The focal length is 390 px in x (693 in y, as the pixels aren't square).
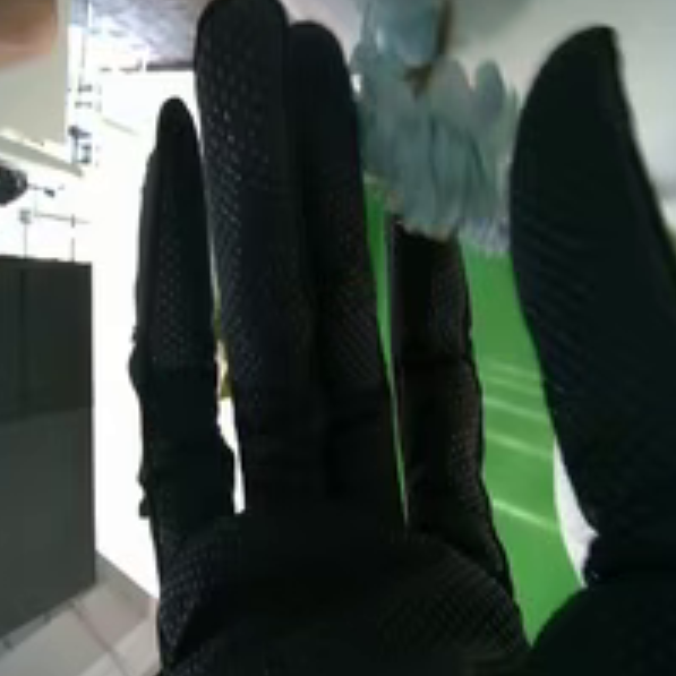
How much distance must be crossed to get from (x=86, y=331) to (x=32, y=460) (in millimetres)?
149

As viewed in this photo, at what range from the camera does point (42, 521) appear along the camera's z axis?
64.7cm

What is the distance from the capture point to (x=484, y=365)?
1.144 m

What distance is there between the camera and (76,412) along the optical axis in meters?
0.686

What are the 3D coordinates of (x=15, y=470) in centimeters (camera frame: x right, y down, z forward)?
(-53.1, 12.3, 61.2)

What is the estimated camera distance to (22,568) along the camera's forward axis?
2.051ft

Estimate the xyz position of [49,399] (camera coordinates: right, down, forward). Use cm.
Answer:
(-50.3, 6.0, 64.9)

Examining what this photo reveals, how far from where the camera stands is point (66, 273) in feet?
2.196

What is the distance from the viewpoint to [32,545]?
635 millimetres

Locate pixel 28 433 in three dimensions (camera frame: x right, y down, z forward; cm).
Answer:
(-52.0, 9.0, 62.6)

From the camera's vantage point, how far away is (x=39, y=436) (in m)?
0.639

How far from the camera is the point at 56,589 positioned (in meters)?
0.669

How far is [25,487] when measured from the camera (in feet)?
2.052
